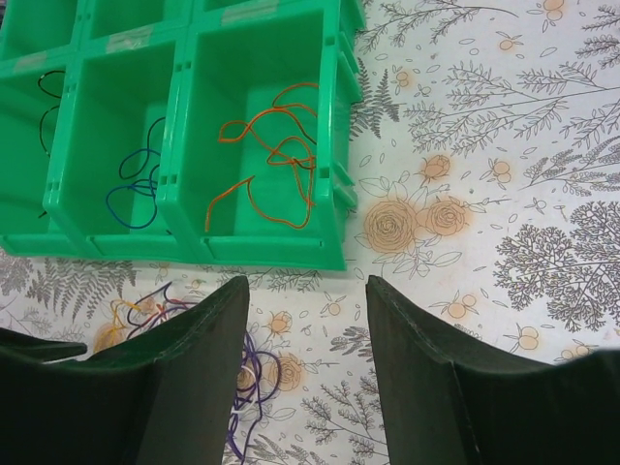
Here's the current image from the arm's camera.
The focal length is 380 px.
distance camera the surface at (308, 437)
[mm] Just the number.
286
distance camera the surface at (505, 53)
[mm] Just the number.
284
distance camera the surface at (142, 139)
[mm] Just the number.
390
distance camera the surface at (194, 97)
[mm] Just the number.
280
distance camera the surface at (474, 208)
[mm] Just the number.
273
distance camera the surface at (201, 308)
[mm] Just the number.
106
